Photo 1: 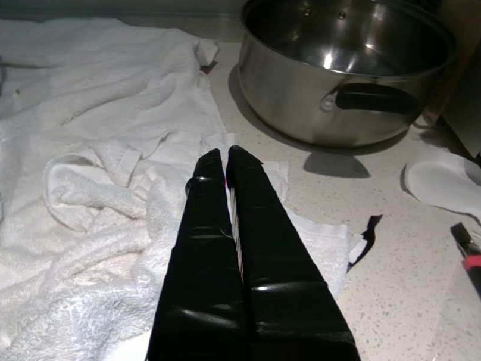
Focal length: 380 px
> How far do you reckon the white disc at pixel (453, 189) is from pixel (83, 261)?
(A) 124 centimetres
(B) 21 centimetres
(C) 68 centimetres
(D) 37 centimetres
D
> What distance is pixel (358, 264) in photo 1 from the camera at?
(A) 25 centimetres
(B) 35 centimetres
B
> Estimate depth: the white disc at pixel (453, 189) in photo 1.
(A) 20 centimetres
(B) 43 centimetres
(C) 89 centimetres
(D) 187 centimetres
B
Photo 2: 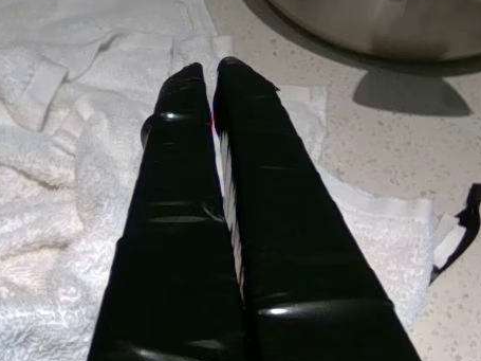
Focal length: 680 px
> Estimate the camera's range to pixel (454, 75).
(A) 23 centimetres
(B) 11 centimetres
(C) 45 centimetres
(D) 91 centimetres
C
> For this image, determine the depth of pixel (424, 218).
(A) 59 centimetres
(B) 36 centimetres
B
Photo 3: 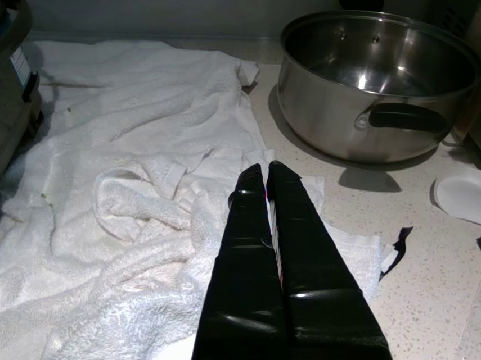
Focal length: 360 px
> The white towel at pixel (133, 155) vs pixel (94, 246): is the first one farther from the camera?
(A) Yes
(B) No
A
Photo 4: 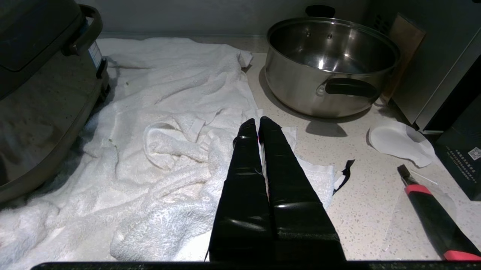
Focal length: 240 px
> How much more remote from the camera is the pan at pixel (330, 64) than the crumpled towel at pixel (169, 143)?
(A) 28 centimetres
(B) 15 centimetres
B
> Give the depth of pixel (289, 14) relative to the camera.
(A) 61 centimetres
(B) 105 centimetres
A
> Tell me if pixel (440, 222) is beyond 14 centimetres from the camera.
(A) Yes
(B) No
A
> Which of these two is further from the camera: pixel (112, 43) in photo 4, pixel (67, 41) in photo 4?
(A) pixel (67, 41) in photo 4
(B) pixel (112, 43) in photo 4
B
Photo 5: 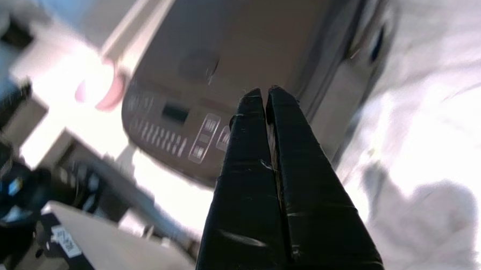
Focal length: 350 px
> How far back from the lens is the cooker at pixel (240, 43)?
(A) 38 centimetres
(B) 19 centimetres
A
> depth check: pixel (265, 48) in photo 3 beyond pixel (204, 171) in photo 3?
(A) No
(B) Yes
B
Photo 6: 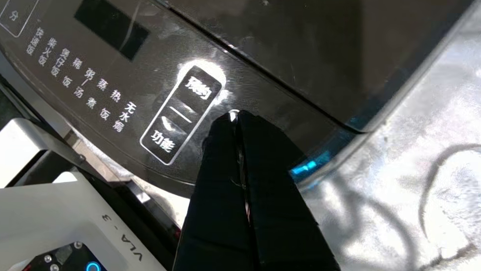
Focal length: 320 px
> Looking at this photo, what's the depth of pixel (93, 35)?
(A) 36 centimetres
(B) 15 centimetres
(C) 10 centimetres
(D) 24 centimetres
B
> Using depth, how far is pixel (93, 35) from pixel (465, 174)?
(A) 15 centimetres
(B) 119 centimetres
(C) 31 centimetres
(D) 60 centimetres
C
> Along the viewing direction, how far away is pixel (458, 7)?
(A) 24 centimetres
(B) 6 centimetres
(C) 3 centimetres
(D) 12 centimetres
D
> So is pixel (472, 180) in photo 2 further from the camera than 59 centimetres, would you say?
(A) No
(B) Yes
A
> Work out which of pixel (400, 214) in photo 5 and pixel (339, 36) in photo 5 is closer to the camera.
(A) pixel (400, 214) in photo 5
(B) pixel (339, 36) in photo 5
B
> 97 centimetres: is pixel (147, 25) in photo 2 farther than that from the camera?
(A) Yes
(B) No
B
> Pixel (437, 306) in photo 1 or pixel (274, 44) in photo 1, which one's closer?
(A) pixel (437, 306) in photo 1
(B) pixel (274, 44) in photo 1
A
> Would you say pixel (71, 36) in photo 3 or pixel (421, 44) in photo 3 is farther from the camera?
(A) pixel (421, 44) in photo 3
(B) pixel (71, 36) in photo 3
B
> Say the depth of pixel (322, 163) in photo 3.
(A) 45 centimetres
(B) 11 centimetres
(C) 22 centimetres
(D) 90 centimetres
A
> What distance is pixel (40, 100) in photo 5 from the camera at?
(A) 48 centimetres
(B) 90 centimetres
B
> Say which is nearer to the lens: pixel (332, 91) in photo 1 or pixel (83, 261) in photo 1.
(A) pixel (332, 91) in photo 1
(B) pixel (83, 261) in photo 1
B
